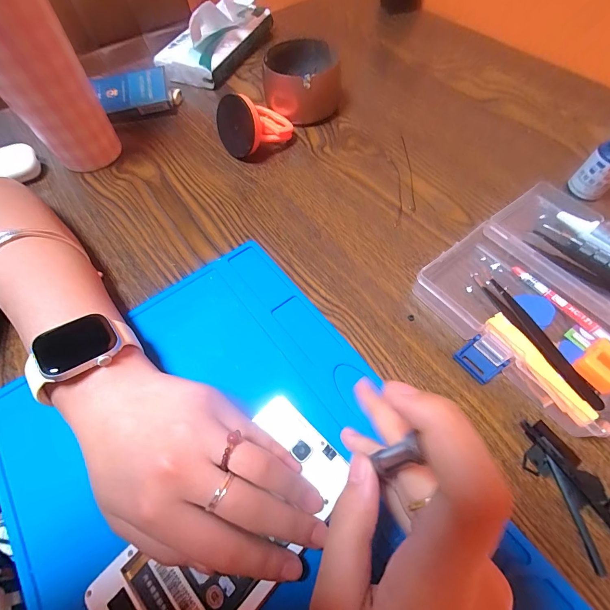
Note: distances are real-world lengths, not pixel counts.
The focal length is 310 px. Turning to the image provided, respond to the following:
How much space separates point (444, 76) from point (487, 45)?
106mm

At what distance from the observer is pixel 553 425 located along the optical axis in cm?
20.3

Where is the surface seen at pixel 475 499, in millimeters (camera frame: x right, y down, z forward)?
(45, 51, 82)

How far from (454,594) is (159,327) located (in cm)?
22.7

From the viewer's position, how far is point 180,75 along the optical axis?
0.402 meters

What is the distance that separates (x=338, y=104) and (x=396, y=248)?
209mm

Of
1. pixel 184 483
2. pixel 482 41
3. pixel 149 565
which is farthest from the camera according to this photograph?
pixel 482 41

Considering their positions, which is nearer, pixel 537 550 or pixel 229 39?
pixel 537 550

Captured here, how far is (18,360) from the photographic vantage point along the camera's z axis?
235 mm

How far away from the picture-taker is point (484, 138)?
0.342 meters

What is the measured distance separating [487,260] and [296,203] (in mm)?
177

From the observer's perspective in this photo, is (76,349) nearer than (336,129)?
Yes

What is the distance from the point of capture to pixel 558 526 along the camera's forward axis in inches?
7.00

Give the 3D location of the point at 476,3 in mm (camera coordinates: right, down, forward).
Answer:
(288, -505, 524)

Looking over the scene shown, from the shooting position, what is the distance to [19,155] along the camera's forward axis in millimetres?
325

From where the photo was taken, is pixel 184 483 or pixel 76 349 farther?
pixel 76 349

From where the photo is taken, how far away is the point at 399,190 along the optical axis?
0.307 metres

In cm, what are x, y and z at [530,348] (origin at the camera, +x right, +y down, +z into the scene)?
(16.1, 3.1, 22.3)

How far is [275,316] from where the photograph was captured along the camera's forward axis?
0.243 m

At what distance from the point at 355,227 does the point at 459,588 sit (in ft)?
0.813

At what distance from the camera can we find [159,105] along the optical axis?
363 millimetres

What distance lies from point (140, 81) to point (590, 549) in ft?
1.859

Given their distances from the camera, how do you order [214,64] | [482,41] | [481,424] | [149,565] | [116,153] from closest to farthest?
[149,565]
[481,424]
[116,153]
[214,64]
[482,41]
